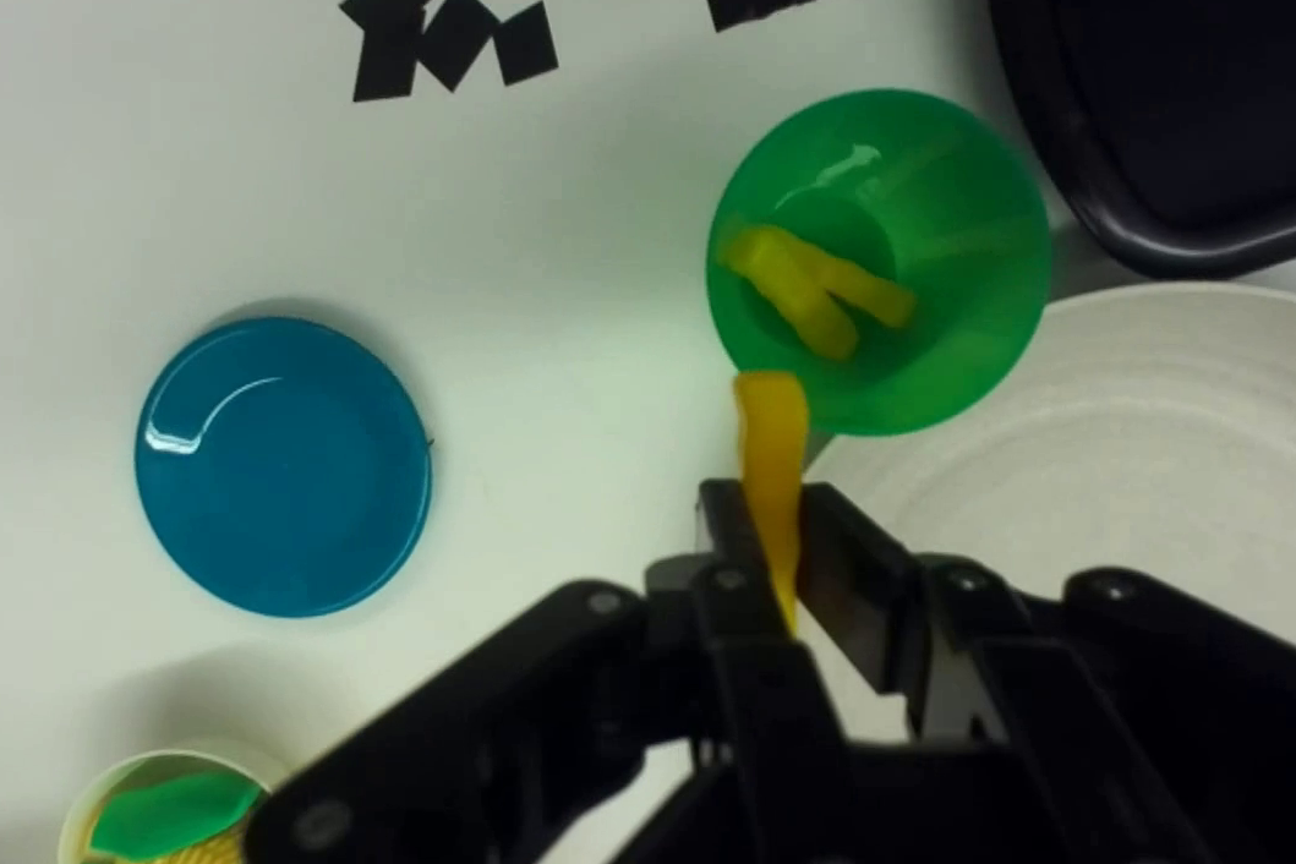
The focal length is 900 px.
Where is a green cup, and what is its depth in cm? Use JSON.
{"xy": [956, 339], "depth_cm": 23.3}
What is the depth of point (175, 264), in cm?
29.4
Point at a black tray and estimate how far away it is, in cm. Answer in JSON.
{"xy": [1202, 118], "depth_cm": 26.5}
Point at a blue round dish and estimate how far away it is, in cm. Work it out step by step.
Location: (282, 466)
Edges: (174, 357), (392, 575)
Apparent size = √((392 - 174)² + (575 - 357)²) = 308 px
Physical size ≈ 9.9 cm
Distance = focal length · physical size / apparent size = 900 · 9.9 / 308 = 28.9 cm
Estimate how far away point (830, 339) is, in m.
0.263
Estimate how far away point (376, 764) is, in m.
0.092
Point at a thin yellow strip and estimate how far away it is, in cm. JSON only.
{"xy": [771, 427], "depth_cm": 16.5}
